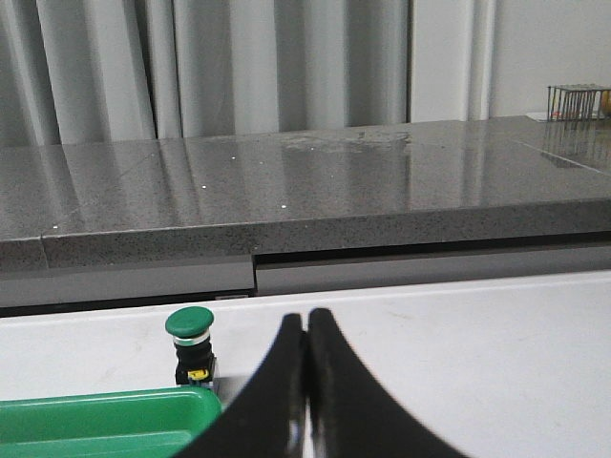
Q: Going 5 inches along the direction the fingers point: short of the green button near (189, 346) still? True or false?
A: True
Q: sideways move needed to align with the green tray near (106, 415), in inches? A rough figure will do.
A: 6 to the left
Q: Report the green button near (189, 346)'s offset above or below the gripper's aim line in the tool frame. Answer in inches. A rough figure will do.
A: 6 down
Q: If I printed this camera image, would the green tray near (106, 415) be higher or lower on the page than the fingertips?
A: Lower
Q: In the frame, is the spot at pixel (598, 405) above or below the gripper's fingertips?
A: Below
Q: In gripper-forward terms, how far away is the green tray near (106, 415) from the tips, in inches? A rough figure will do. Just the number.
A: 8
